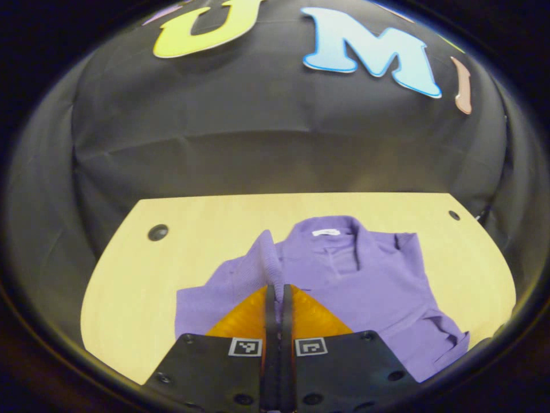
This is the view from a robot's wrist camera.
Which is farther from the spot the photo was taken from, pixel (144, 207) or the shirt at (370, 287)?
=> pixel (144, 207)
In three-dimensional space, how far apart are the shirt at (370, 287) and the bench at (152, 270)?
=> 38.5 centimetres
Judge whether the bench at (152, 270) lies more than 60 centimetres away from the camera. (Y/N)
=> N
Work out how far pixel (233, 223) is from the camera's viewpoint.
=> 39.3 centimetres
i need the depth for pixel (244, 74)
=> 31.5 centimetres
